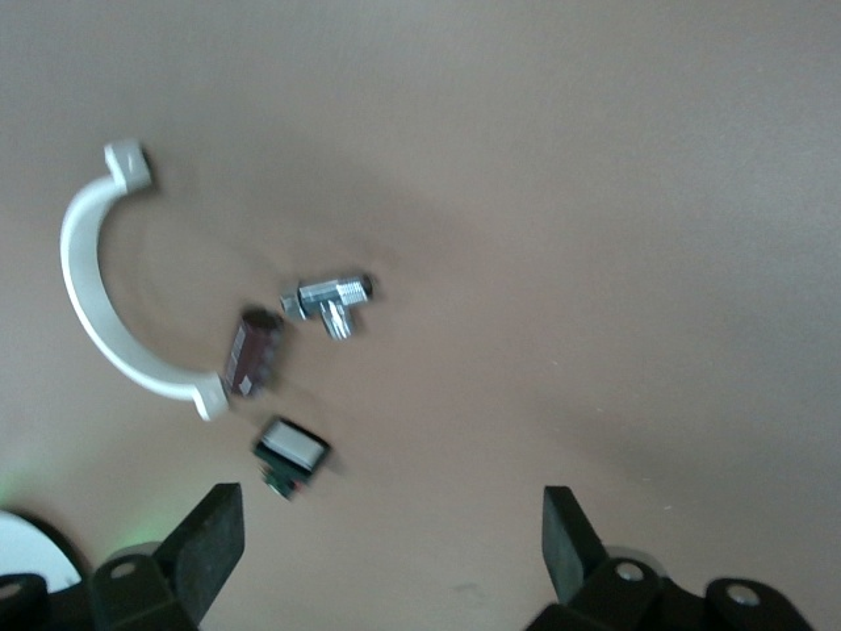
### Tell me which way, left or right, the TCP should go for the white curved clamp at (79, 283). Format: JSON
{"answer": "left"}

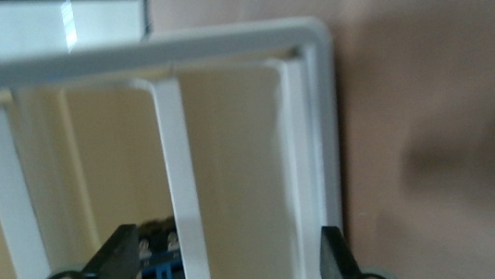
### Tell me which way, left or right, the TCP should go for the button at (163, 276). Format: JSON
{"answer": "left"}

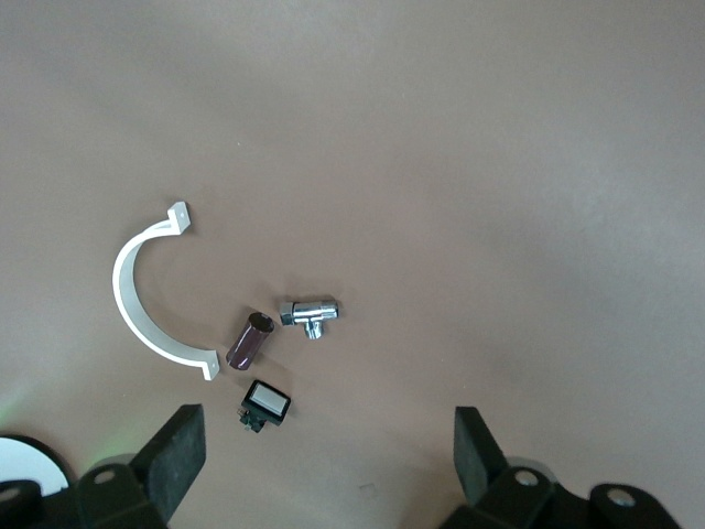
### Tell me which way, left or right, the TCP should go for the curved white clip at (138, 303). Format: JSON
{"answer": "left"}

